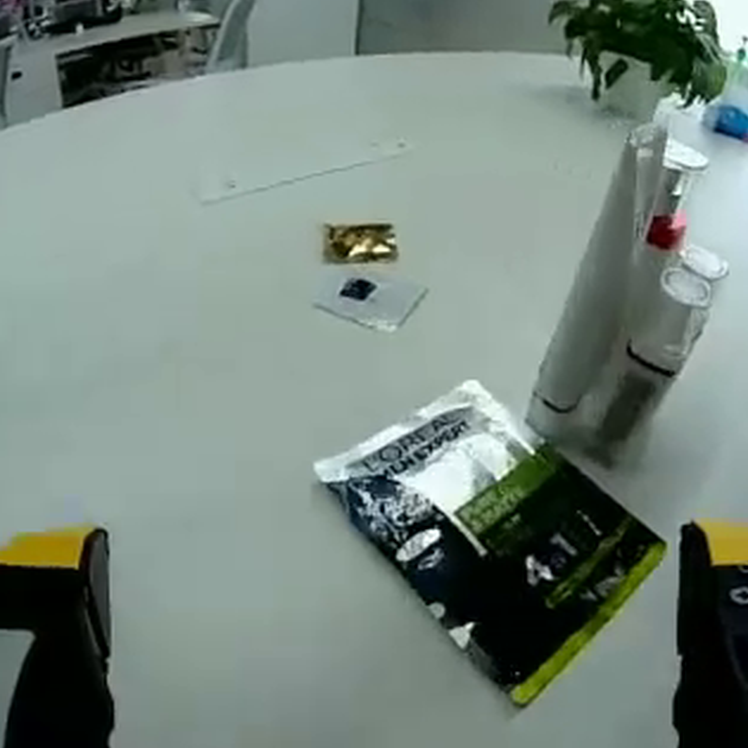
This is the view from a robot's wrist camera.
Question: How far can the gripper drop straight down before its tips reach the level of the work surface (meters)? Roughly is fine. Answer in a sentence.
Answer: The tool tip's height over the work surface is 0.12 m.

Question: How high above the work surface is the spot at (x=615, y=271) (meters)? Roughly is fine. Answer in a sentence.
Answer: The spot at (x=615, y=271) is 0.12 m above the work surface.

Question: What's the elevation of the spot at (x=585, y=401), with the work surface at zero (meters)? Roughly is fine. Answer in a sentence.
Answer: The spot at (x=585, y=401) is 0.04 m above the work surface.

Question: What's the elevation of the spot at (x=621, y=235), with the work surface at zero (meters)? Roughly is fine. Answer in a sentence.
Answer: Measured up from the work surface, the spot at (x=621, y=235) is at 0.14 m.

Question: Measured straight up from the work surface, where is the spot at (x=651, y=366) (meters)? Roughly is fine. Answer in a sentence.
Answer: Relative to the work surface, the height of the spot at (x=651, y=366) is 0.08 m.

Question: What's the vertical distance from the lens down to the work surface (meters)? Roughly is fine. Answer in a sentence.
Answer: The lens's height over the work surface is 0.23 m.

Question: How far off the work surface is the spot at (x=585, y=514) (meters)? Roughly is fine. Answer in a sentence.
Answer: Relative to the work surface, the height of the spot at (x=585, y=514) is 0.00 m.

